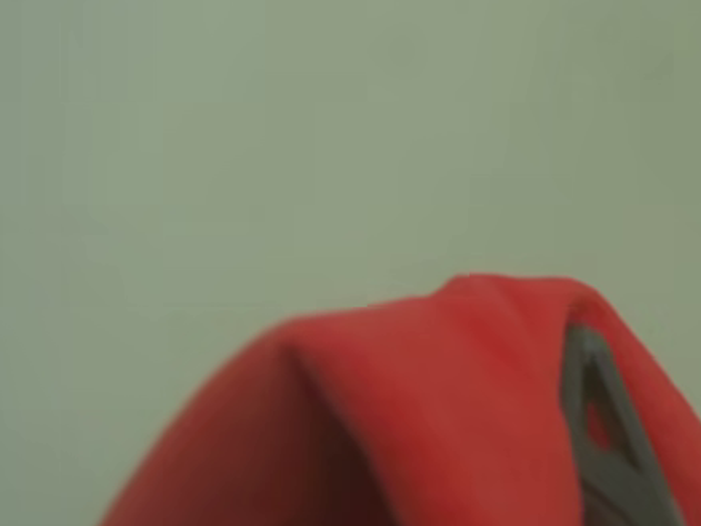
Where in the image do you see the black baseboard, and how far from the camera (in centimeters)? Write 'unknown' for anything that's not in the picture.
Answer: unknown
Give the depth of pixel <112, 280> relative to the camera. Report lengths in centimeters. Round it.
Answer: About 39 centimetres
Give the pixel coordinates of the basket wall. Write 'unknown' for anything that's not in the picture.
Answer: unknown
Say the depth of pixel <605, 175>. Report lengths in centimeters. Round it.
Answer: About 49 centimetres
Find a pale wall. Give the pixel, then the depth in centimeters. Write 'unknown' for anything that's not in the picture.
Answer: <189, 11>, 39 centimetres
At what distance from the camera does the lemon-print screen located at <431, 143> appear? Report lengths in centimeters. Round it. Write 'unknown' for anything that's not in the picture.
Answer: unknown
